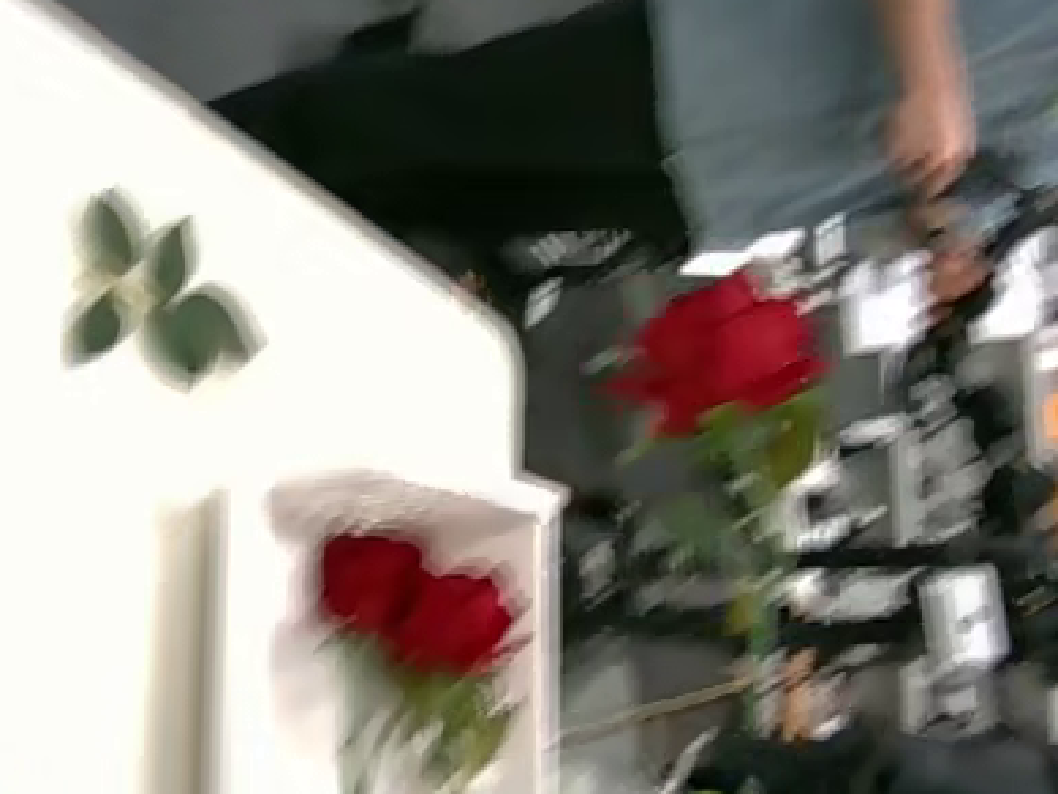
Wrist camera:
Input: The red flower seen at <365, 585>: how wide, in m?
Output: 0.062 metres
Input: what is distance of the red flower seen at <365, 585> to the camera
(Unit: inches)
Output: 26.3 inches
